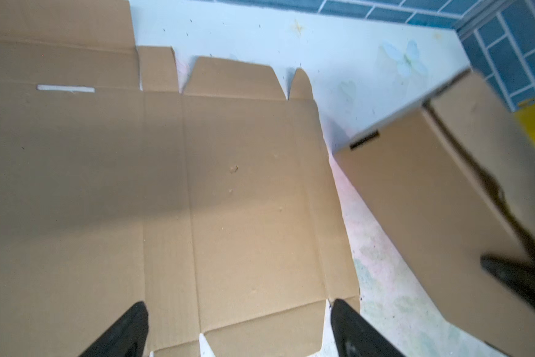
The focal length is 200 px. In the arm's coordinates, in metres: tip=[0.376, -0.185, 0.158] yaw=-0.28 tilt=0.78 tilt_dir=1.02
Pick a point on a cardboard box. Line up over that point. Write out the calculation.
Cardboard box: at (442, 171)
Spot straight below the gripper: (200, 277)
Offset right in the image ≈ 0.219 m
Offset up in the image ≈ 0.096 m
Image right, in the arm's axes = (cos(yaw), sin(yaw)) = (cos(-0.28), sin(-0.28)) = (0.961, -0.276)
Image up, in the arm's axes = (-sin(yaw), cos(yaw)) = (0.276, 0.961)
Move = offset right · image right + offset up · image up = 0.219 · (0.961, -0.276) + 0.096 · (0.276, 0.961) = (0.237, 0.032) m
Target = tip + move = (0.376, -0.185) + (0.237, 0.032) = (0.613, -0.153) m
Length of the move = √(0.237² + 0.032²) = 0.239 m
Lined up to begin with (within 0.02 m)? 0.239 ≥ 0.02, so no
